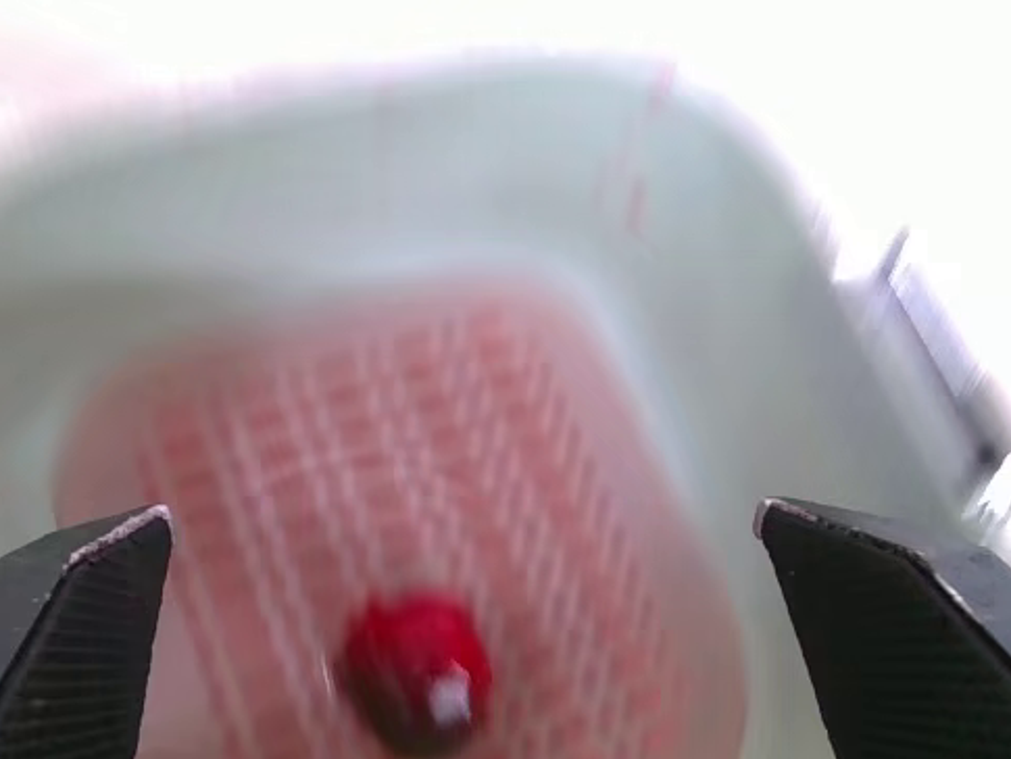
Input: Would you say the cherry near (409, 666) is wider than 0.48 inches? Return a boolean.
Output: True
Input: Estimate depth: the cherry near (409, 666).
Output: 6.6 inches
